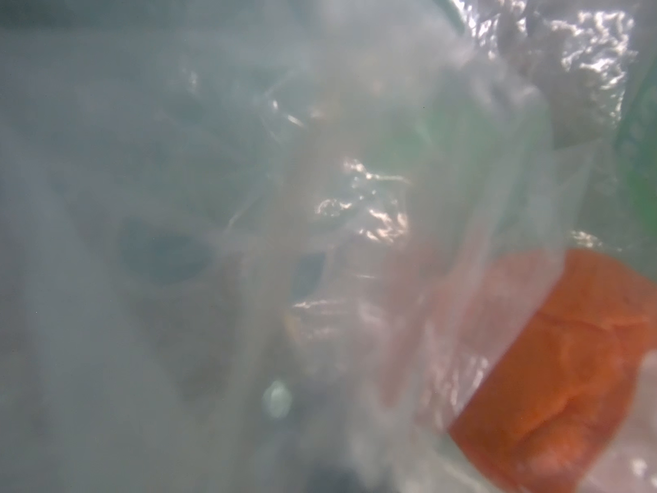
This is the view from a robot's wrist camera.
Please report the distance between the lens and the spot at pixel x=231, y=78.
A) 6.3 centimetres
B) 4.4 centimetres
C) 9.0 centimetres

A

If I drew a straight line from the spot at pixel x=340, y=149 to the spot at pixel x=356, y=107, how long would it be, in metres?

0.010 metres

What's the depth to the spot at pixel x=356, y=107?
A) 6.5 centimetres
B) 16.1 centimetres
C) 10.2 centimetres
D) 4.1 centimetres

A

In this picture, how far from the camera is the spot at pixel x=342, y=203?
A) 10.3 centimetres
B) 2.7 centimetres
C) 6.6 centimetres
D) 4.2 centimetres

C

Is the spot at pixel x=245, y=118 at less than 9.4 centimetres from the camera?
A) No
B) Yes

B

